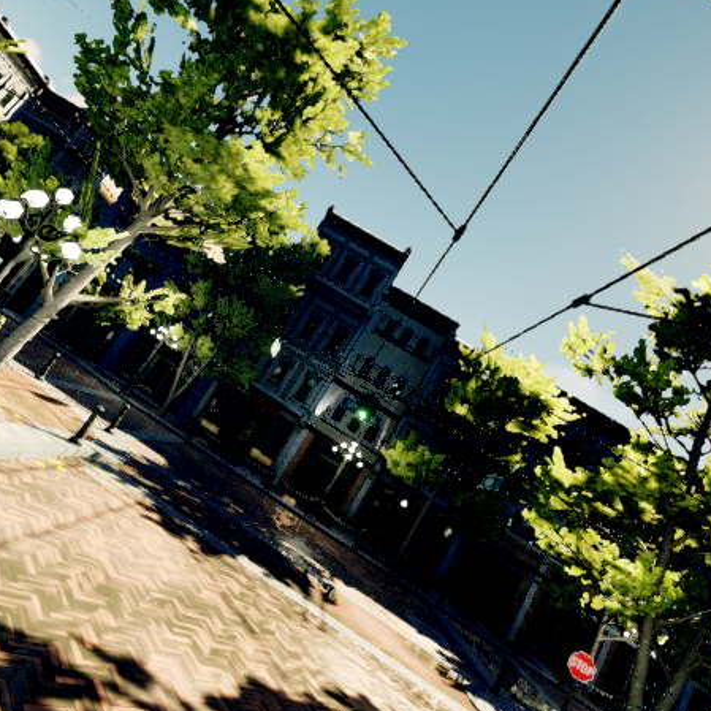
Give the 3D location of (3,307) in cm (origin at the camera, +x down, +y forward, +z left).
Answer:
(-251, 2488, 1828)

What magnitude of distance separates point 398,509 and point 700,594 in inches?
620

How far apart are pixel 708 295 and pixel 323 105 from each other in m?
9.51

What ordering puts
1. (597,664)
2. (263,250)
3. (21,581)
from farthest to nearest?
(597,664) > (263,250) > (21,581)

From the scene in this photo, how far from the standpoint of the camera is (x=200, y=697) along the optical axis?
5227 mm

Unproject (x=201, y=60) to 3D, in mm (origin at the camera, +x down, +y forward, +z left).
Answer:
(-4682, 7506, 2454)

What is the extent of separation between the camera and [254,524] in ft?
47.3

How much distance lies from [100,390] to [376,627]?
560 inches

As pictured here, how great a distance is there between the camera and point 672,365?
9205mm

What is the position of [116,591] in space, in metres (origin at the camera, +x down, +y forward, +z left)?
(2.76, 6.07, 2.86)

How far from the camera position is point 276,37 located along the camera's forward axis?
25.8 feet

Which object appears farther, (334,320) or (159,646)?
(334,320)

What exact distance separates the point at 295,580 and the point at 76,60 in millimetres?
10665

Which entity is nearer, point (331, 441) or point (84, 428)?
point (84, 428)

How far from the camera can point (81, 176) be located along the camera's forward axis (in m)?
27.9

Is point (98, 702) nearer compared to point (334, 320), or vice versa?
point (98, 702)

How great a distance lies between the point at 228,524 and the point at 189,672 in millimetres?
7186

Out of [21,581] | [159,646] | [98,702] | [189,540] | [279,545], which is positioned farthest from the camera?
[279,545]

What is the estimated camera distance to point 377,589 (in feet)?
55.6

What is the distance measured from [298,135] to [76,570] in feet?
22.8

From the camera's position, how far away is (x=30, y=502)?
22.1 ft

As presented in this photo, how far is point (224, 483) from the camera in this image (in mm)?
17610

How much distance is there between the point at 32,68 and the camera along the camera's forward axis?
30.3 meters
